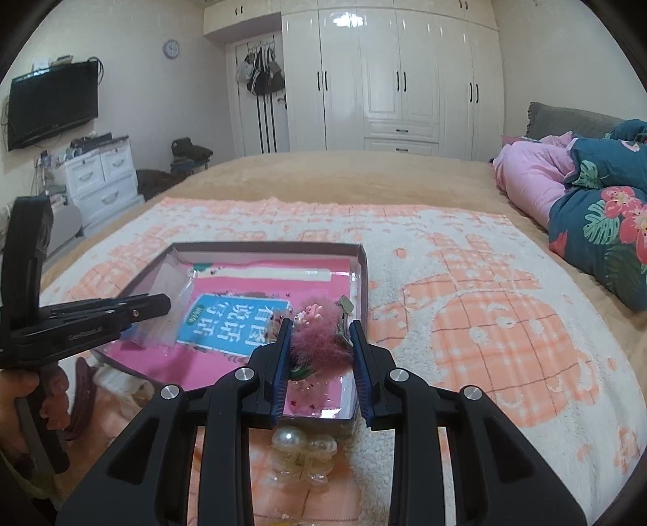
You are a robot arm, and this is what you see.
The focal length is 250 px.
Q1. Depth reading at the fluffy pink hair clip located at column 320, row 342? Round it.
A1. approx. 0.10 m

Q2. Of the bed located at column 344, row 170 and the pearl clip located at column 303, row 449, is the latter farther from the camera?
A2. no

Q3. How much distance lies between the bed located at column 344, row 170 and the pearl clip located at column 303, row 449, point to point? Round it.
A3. approx. 0.94 m

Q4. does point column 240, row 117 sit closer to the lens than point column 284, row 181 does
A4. no

